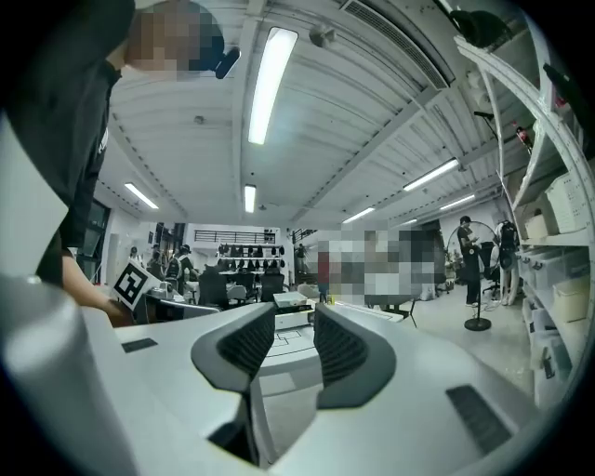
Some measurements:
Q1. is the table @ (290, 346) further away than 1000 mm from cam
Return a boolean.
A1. False

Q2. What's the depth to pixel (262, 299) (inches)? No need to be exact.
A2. Looking through the camera, pixel (262, 299) is about 108 in away.

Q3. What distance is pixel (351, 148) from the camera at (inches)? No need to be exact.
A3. In this image, the depth of pixel (351, 148) is roughly 80 in.

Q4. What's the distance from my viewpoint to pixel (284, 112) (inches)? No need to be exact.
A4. Pixel (284, 112) sits 56 in from the camera.

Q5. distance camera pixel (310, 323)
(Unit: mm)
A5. Seen from the camera, pixel (310, 323) lies at a depth of 679 mm.

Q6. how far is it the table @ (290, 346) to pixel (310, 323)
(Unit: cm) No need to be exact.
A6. A straight line from the table @ (290, 346) to pixel (310, 323) would be 23 cm long.

